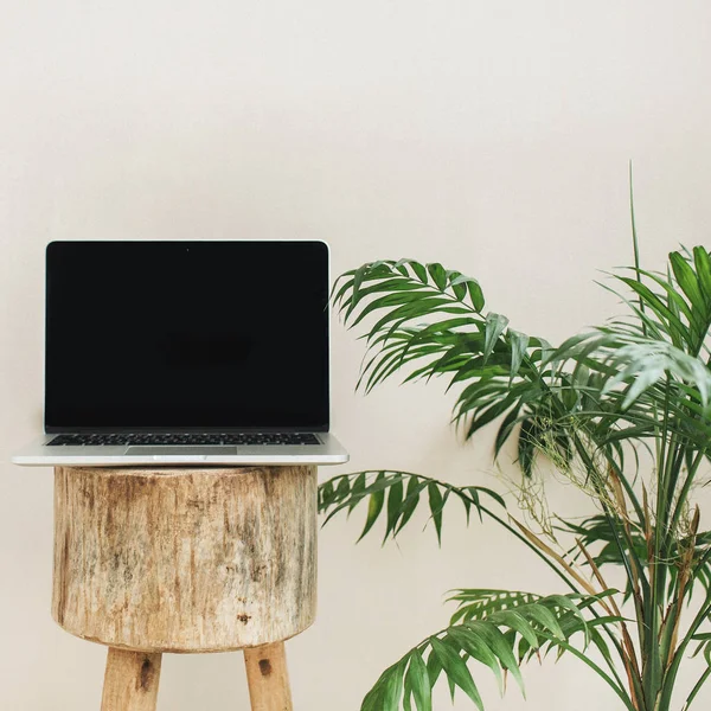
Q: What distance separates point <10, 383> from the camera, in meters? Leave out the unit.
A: 1.581
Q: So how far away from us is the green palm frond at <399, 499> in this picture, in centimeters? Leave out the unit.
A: 145.6
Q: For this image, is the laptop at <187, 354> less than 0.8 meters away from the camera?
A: no
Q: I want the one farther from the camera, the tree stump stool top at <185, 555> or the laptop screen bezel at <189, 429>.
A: laptop screen bezel
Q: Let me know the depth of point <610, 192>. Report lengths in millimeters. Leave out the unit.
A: 1649
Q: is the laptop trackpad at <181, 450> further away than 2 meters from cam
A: no
